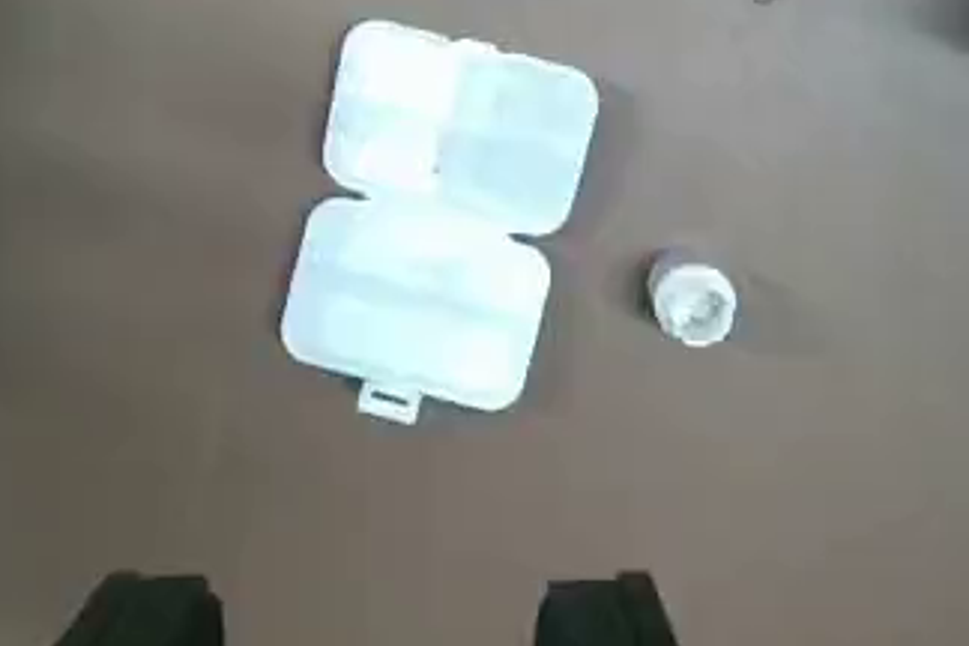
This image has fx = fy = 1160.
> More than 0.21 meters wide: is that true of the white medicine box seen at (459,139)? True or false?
false
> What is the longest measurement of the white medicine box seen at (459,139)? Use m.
0.164 meters
